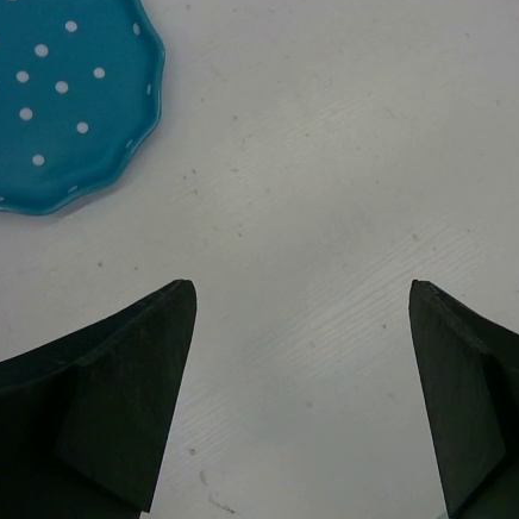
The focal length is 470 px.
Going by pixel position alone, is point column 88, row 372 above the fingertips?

no

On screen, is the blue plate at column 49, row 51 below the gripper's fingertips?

no

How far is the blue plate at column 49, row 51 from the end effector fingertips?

11.2 in

